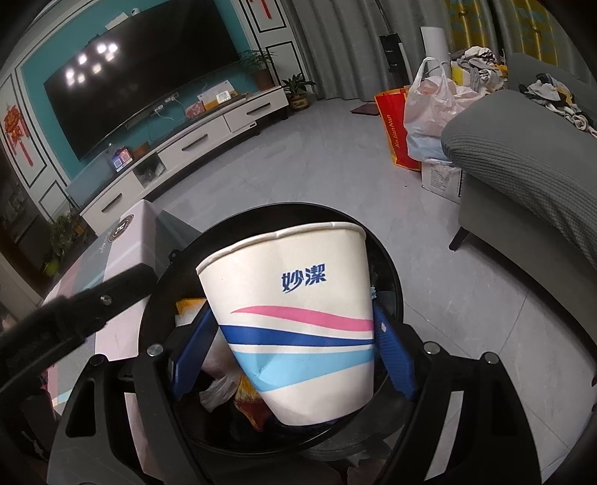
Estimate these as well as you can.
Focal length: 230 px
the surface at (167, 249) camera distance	0.396 m
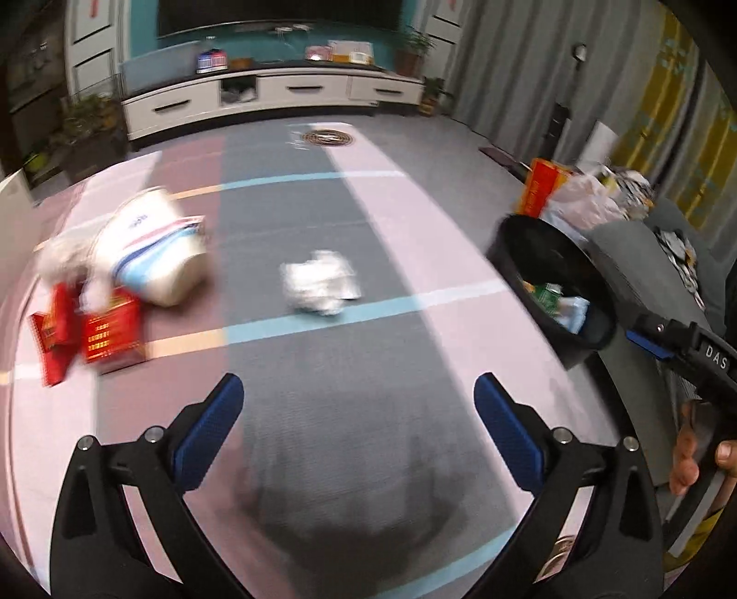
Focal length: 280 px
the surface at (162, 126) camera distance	1.154 m
